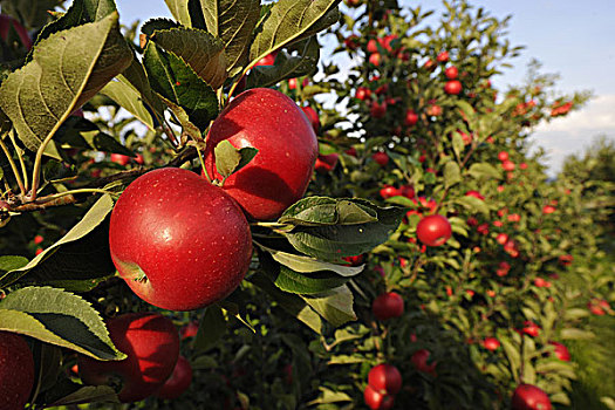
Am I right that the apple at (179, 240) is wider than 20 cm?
no

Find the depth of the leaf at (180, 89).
approximately 24.2 cm

